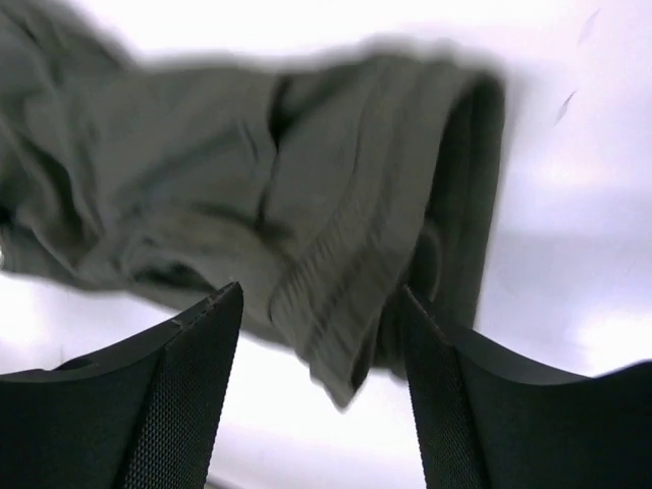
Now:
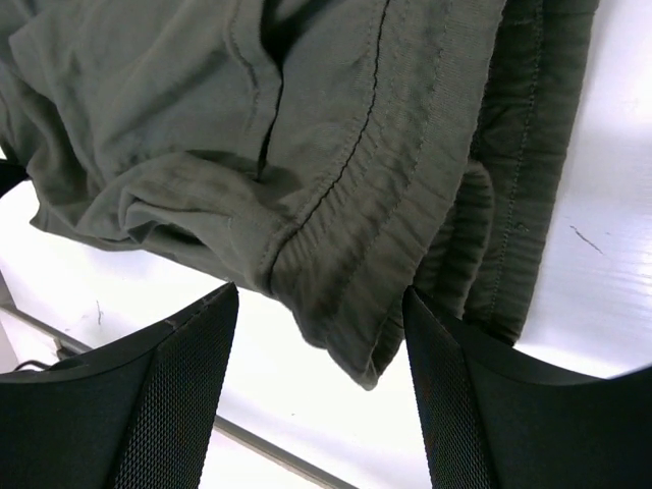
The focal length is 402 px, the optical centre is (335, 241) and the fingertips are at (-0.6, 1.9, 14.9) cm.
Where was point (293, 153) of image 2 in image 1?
[288, 209]
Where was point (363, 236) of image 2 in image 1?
[347, 274]
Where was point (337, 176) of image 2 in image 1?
[326, 228]
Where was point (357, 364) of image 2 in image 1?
[341, 372]
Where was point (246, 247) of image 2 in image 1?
[250, 281]
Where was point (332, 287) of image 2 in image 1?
[323, 313]
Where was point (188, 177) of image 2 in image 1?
[199, 225]
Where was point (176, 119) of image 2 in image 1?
[182, 180]
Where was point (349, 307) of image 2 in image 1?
[337, 327]
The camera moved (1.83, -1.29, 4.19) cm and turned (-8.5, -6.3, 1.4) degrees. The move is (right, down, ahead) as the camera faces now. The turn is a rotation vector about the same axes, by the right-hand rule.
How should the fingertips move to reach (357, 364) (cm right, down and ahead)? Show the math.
Same point in image 1: (341, 372)
Lens distortion: small
Corrected for the turn = (341, 372) rotated by (8.5, 6.3, -1.4) degrees = (387, 309)
Parallax in y = 309 - 364 = -55 px
Pixels from centre = 309 - 241 = 68 px
Depth = (focal length · move down - pixels from centre · move ahead) / parallax = (402 · (-1.29) - 68 · 4.19) / (-55) = (-518.58 - 284.92) / (-55) = -803.5 / (-55) = 14.6 cm
Right of the camera = (x - centre x) · depth / focal length = (357 - 335) · 14.6 / 402 = 0.8 cm
Down from the camera = (y - centre y) · depth / focal length = (364 - 241) · 14.6 / 402 = 4.5 cm
Offset = (right, down, depth) - fingertips = (0.8, 4.5, 14.6) - (-0.6, 1.9, 14.9) = (1.4, 2.6, -0.3) cm
Between the fingers? maybe
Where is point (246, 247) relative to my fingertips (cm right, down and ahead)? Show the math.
Same point in image 1: (250, 281)
Lens distortion: small
Corrected for the turn = (250, 281) rotated by (8.5, 6.3, -1.4) degrees = (296, 222)
Parallax in x = 296 - 246 = 50 px
Pixels from centre = 296 - 335 = -39 px
Depth = (focal length · move right - pixels from centre · move ahead) / parallax = (402 · 1.83 - (-39) · 4.19) / 50 = (735.66 - (-163.41)) / 50 = 899.07 / 50 = 18.0 cm
Right of the camera = (x - centre x) · depth / focal length = (246 - 335) · 18.0 / 402 = -4.0 cm
Down from the camera = (y - centre y) · depth / focal length = (247 - 241) · 18.0 / 402 = 0.3 cm
Offset = (right, down, depth) - fingertips = (-4.0, 0.3, 18.0) - (-0.6, 1.9, 14.9) = (-3.4, -1.6, 3.1) cm
Between the fingers? no
